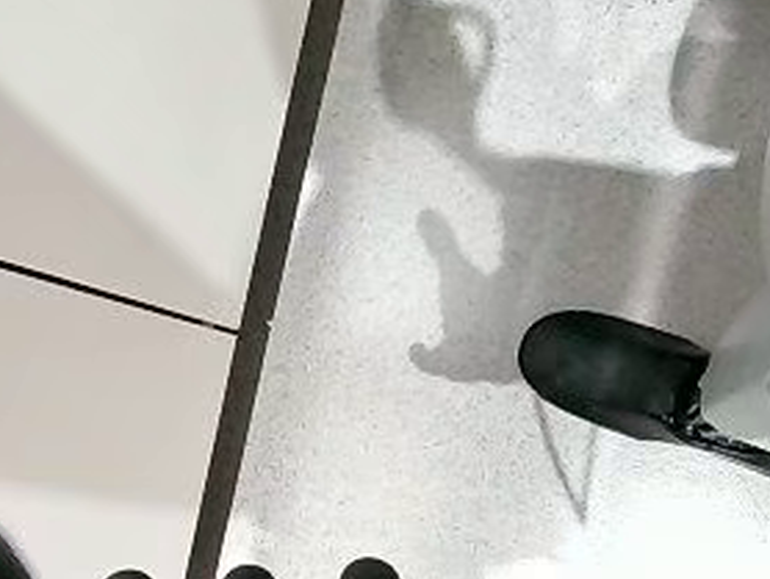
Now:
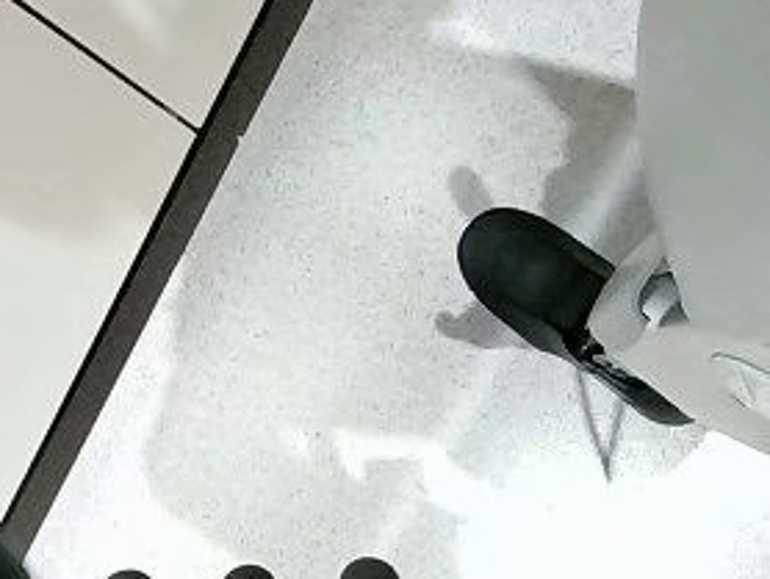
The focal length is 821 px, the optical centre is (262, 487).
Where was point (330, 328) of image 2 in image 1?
[413, 475]
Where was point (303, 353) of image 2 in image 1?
[393, 507]
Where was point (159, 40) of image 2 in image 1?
[184, 268]
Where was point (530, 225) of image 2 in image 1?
[586, 324]
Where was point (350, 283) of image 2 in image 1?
[420, 427]
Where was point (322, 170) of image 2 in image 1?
[360, 330]
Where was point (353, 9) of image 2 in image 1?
[345, 180]
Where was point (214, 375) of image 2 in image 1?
[310, 553]
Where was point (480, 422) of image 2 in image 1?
[599, 527]
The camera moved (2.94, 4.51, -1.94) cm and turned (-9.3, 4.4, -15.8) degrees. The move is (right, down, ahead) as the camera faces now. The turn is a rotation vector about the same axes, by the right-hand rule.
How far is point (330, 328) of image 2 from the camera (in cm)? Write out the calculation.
Match in image 1: (413, 475)
Lens distortion: small
With the camera's turn undone = (413, 475) rotated by (9.3, -4.4, 15.8) degrees = (367, 376)
Parallax in y = 376 − 328 = 48 px
Pixels from centre = 376 − 487 = -111 px
Depth = (focal length × move down − pixels from centre × move ahead) / parallax = (821 × 4.51 − (-111) × (-1.94)) / 48 = (3702.71 − 215.34) / 48 = 3487.37 / 48 = 72.7 cm
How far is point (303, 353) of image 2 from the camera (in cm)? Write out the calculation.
Match in image 1: (393, 507)
Lens distortion: small
With the camera's turn undone = (393, 507) rotated by (9.3, -4.4, 15.8) degrees = (338, 401)
Parallax in y = 401 − 353 = 48 px
Pixels from centre = 401 − 487 = -86 px
Depth = (focal length × move down − pixels from centre × move ahead) / parallax = (821 × 4.51 − (-86) × (-1.94)) / 48 = (3702.71 − 166.84) / 48 = 3535.87 / 48 = 73.7 cm
